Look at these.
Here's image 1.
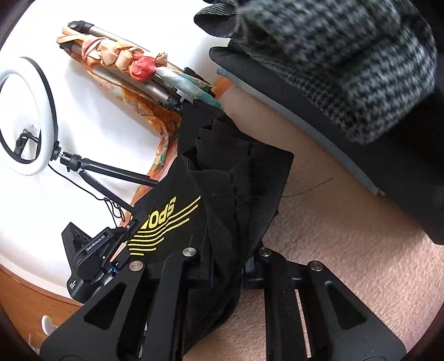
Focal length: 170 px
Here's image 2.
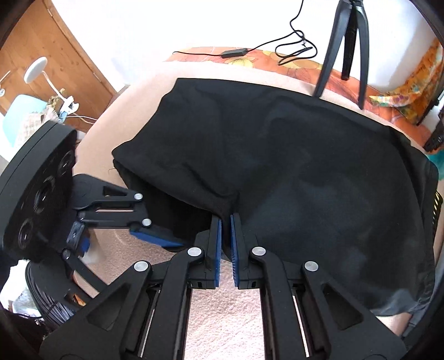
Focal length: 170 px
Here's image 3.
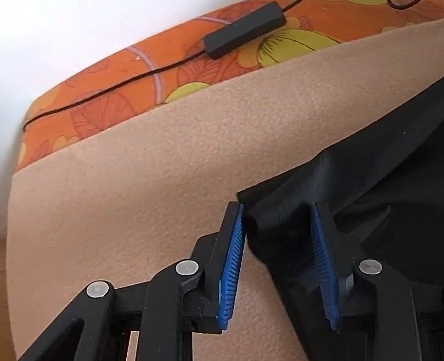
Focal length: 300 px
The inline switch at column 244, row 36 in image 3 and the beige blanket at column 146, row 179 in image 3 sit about 129 mm from each other.
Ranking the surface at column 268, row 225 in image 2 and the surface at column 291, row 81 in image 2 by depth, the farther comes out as the surface at column 291, row 81 in image 2.
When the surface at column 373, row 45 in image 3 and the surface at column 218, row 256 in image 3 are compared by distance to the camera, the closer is the surface at column 218, row 256 in image 3.
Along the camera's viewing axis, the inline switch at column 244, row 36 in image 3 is 212 mm out.
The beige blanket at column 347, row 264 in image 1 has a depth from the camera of 72 mm.
